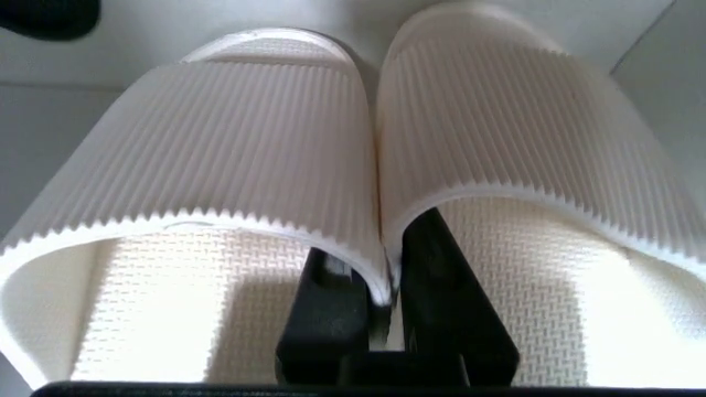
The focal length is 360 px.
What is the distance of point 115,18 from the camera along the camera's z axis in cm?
15.8

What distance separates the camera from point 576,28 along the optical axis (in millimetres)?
165

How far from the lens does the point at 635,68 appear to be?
17.0 cm

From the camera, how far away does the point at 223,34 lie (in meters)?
0.17

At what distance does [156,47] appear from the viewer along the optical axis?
0.558 feet

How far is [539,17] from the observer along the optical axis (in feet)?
0.53

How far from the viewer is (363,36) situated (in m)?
0.17

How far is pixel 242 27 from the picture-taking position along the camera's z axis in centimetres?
16.6

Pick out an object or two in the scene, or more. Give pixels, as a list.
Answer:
- white slippers (266,143)
